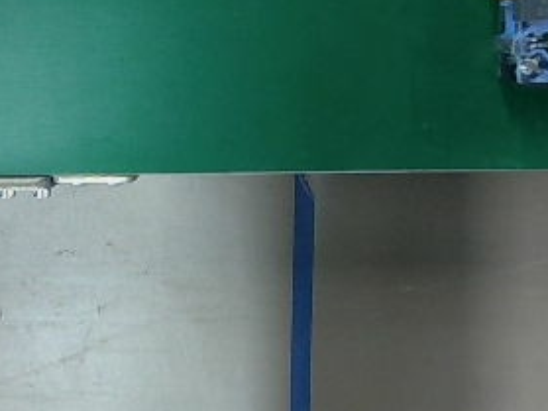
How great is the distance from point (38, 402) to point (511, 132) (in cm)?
26.8

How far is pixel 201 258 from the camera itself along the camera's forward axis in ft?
1.48

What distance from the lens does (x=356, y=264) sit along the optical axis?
0.46m

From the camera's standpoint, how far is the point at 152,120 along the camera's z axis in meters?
0.37

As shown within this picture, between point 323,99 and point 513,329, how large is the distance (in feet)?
0.56

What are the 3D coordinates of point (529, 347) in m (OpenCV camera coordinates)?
(0.128, 0.071, 0.464)

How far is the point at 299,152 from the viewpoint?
1.229 ft

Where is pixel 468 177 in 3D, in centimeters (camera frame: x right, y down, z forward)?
(9.5, -1.4, 44.9)

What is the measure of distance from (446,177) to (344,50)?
0.11 m

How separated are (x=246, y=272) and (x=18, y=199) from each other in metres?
0.12

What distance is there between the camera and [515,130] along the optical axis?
14.82 inches

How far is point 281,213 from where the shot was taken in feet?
1.48

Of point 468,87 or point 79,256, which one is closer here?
point 468,87

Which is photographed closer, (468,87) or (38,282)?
(468,87)

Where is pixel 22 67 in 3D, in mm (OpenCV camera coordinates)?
(-103, -56, 368)

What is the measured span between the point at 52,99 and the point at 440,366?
23.5 centimetres

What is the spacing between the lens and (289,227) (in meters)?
0.45

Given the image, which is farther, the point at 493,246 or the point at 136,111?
the point at 493,246

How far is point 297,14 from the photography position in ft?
1.21

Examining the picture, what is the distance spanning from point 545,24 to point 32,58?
0.20 m

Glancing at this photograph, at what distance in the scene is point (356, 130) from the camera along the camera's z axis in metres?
0.37
